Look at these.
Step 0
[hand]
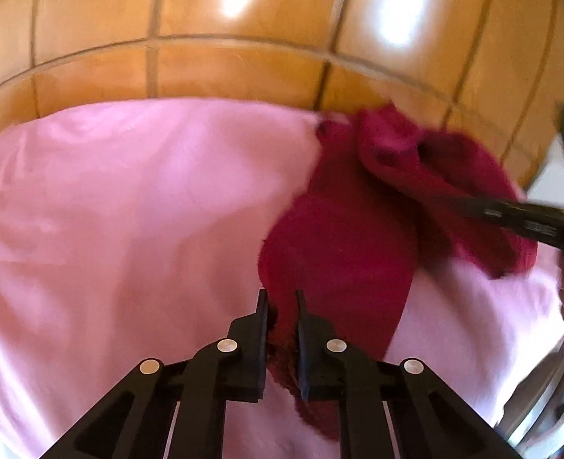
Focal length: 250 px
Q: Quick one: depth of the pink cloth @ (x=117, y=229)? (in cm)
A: 19cm
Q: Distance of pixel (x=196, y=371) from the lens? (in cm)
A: 6cm
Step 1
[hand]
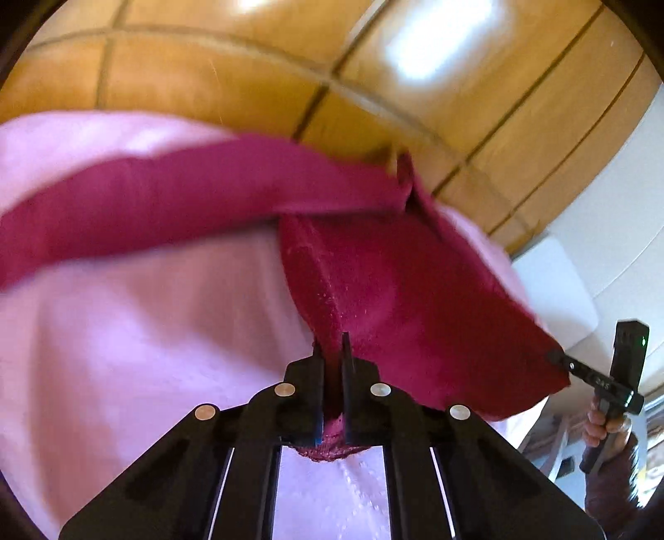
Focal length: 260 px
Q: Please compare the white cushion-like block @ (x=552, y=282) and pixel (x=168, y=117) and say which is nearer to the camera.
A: pixel (x=168, y=117)
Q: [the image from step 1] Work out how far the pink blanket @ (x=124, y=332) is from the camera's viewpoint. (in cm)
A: 12cm
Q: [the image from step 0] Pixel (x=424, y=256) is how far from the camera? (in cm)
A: 24cm
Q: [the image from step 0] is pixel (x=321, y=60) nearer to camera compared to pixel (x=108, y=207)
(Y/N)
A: N
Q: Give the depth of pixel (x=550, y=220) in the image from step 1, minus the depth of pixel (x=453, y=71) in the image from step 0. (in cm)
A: 36cm
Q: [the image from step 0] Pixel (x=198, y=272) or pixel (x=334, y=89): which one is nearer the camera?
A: pixel (x=198, y=272)
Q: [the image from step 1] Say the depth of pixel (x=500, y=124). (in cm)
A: 46cm
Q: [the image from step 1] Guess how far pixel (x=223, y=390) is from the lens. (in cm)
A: 14cm
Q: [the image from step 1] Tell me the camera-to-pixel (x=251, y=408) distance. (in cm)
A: 7cm
